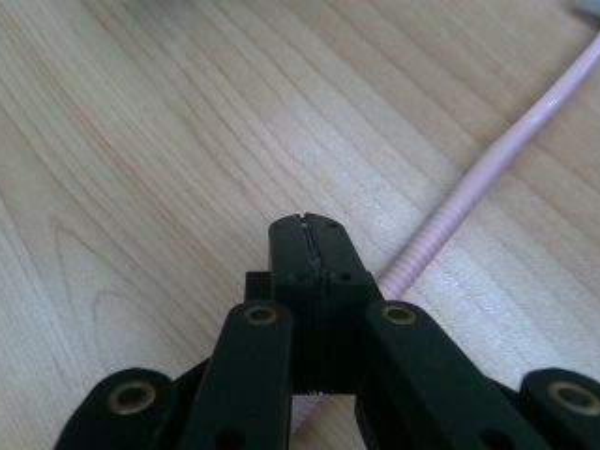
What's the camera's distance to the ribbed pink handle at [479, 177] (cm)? Its depth is about 12.7 cm.
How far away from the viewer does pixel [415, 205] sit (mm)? About 126 mm.
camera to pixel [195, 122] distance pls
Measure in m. Approximately 0.137 m.
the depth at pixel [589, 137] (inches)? Roughly 5.0 in.
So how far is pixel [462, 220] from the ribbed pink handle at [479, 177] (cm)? 1.4 cm
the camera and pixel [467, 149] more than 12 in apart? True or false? False.
